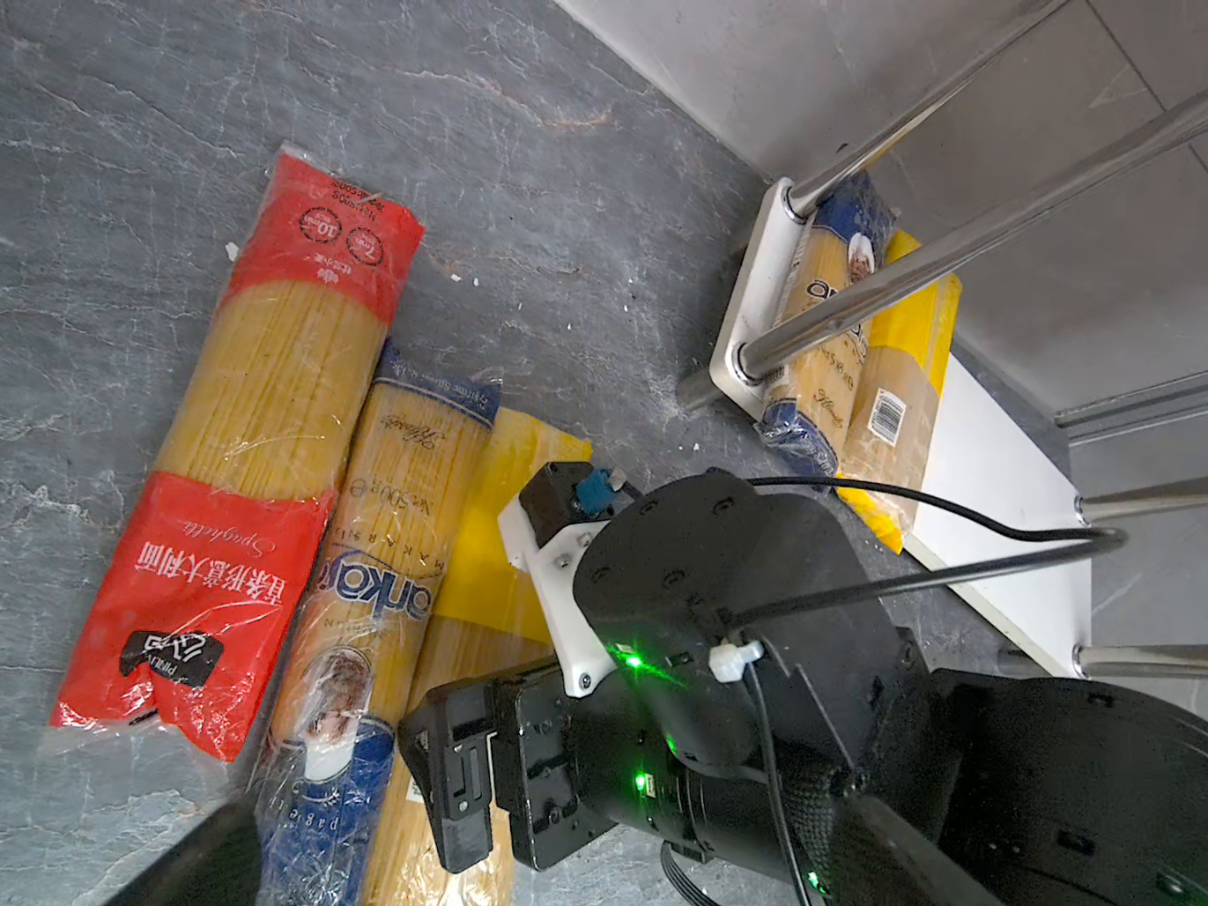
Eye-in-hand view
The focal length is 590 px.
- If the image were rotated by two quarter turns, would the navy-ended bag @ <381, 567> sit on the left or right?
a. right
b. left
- a
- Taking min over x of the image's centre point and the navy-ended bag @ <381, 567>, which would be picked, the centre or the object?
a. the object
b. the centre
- a
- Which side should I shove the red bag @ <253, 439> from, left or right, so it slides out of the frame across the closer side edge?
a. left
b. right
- b
